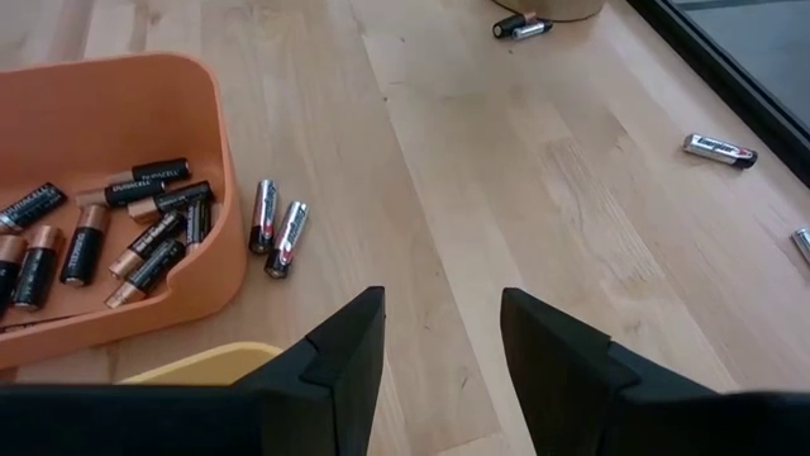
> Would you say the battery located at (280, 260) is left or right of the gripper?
Confirmed: left.
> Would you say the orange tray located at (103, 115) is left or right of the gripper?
Confirmed: left.
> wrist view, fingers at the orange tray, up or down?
Up.
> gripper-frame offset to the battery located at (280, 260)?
Go 8.7 centimetres left, 4.6 centimetres down and 12.4 centimetres forward.
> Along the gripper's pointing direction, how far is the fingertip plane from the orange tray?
Something like 15.5 centimetres.
